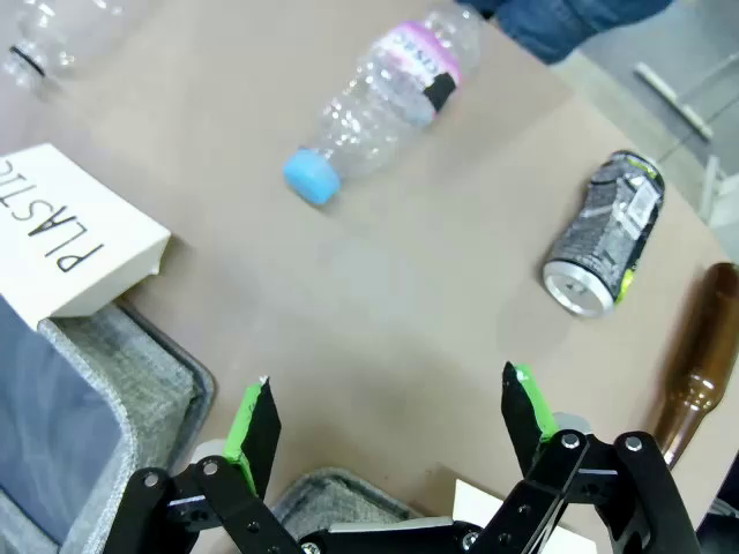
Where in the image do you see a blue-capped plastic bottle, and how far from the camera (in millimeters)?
(375, 97), 264 millimeters

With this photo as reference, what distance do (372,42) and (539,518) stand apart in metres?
0.30

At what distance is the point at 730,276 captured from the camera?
27.3 centimetres

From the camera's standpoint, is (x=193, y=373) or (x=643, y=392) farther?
(x=643, y=392)

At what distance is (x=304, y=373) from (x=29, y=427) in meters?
0.20

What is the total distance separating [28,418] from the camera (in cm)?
19.9

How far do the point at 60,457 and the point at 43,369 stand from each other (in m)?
0.06

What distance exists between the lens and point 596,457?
91mm

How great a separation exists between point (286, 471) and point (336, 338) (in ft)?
0.29

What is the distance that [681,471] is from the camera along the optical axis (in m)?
0.27

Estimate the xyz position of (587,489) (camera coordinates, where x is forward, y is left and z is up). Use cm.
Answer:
(9.0, -5.5, -5.3)

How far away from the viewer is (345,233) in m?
0.25

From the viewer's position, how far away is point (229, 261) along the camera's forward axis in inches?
9.54

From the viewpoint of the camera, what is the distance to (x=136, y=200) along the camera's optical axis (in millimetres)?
237

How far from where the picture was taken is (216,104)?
9.87 inches

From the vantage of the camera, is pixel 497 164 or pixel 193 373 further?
pixel 497 164

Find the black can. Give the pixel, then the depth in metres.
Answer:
[603,237], 0.240 metres

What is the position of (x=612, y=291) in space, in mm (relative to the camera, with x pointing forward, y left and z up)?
(234, -149, -4)
